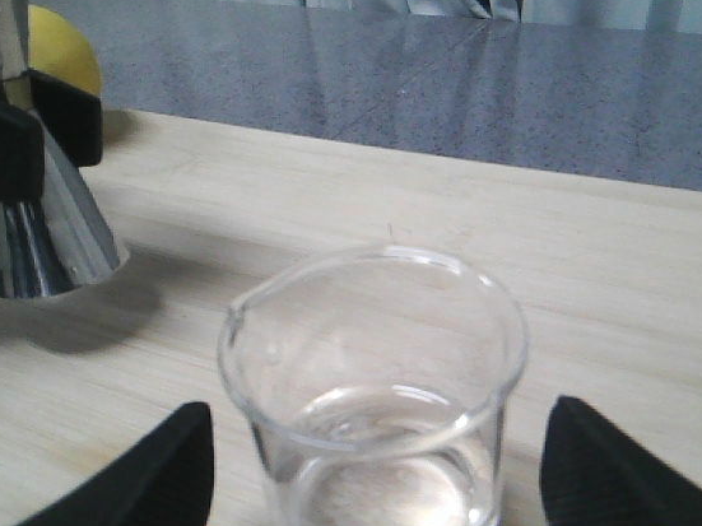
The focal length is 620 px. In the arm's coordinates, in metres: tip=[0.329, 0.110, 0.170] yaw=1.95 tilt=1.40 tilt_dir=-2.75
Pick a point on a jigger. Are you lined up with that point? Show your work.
Jigger: pixel (47, 242)
Where the gripper would land if lowered vertically: (392, 453)
Offset right in the image ≈ -0.098 m
Offset up in the image ≈ 0.080 m
Image right, in the arm's axes = (cos(yaw), sin(yaw)) = (cos(1.95), sin(1.95)) = (-0.370, 0.929)
Image up, in the arm's axes = (-sin(yaw), cos(yaw)) = (-0.929, -0.370)
Move = offset right × image right + offset up × image up = -0.098 × (-0.370, 0.929) + 0.080 × (-0.929, -0.370) = (-0.038, -0.121) m
Target = tip + move = (0.329, 0.110) + (-0.038, -0.121) = (0.291, -0.011) m
Distance to move = √((-0.038)² + (-0.121)²) = 0.127 m
Lined up (within 0.02 m)? 0.127 ≥ 0.02, so no
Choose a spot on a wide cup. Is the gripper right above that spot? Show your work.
Wide cup: pixel (373, 362)
Where the gripper would land if lowered vertically: (392, 453)
Offset right in the image ≈ -0.003 m
Offset up in the image ≈ 0.022 m
Image right, in the arm's axes = (cos(yaw), sin(yaw)) = (cos(1.95), sin(1.95)) = (-0.370, 0.929)
Image up, in the arm's axes = (-sin(yaw), cos(yaw)) = (-0.929, -0.370)
Move = offset right × image right + offset up × image up = -0.003 × (-0.370, 0.929) + 0.022 × (-0.929, -0.370) = (-0.019, -0.011) m
Target = tip + move = (0.329, 0.110) + (-0.019, -0.011) = (0.310, 0.099) m
Distance to move = √((-0.019)² + (-0.011)²) = 0.022 m
Lined up (within 0.02 m)? 0.022 ≥ 0.02, so no
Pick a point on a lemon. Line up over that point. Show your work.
Lemon: pixel (61, 51)
Where the gripper would land if lowered vertically: (392, 453)
Offset right in the image ≈ -0.147 m
Offset up in the image ≈ 0.228 m
Image right, in the arm's axes = (cos(yaw), sin(yaw)) = (cos(1.95), sin(1.95)) = (-0.370, 0.929)
Image up, in the arm's axes = (-sin(yaw), cos(yaw)) = (-0.929, -0.370)
Move = offset right × image right + offset up × image up = -0.147 × (-0.370, 0.929) + 0.228 × (-0.929, -0.370) = (-0.157, -0.221) m
Target = tip + move = (0.329, 0.110) + (-0.157, -0.221) = (0.172, -0.111) m
Distance to move = √((-0.157)² + (-0.221)²) = 0.271 m
Lined up to begin with (within 0.02 m)? 0.271 ≥ 0.02, so no
